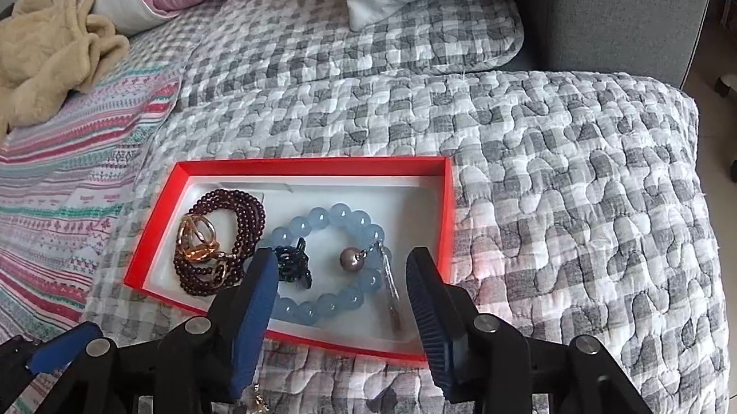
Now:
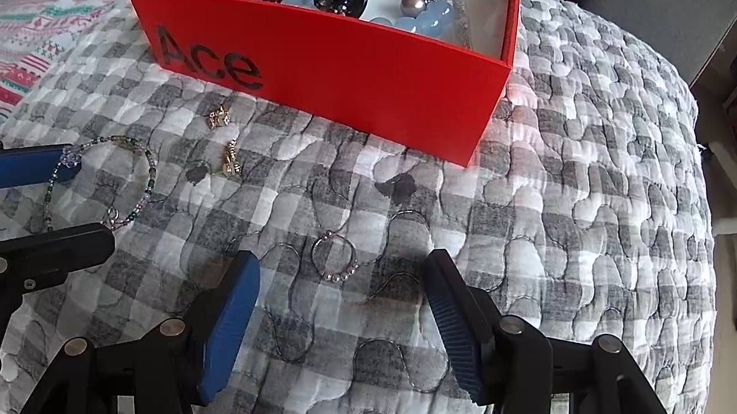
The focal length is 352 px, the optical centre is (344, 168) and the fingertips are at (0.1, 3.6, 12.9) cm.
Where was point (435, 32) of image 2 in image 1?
[374, 292]
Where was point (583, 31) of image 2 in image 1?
[552, 125]
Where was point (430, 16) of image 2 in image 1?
[367, 273]
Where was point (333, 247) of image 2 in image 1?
out of view
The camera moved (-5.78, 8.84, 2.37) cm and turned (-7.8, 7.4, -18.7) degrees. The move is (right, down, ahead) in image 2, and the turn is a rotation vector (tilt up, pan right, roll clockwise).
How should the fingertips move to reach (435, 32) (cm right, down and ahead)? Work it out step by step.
In image 1: (374, 292)
Lens distortion: too large to triangulate
Depth ≈ 13.5 cm
Right of the camera ≈ 3.8 cm
Down from the camera ≈ -5.6 cm
From the fingertips = (right, down, depth) - fingertips = (3.8, -5.6, 13.5) - (0.1, 3.6, 12.9) = (3.7, -9.2, 0.6) cm
Between the fingers? no
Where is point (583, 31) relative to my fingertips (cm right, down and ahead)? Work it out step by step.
In image 1: (552, 125)
Lens distortion: too large to triangulate
Depth ≈ 20.9 cm
Right of the camera ≈ 18.4 cm
Down from the camera ≈ -10.5 cm
From the fingertips = (right, down, depth) - fingertips = (18.4, -10.5, 20.9) - (0.1, 3.6, 12.9) = (18.3, -14.1, 8.0) cm
Between the fingers? no
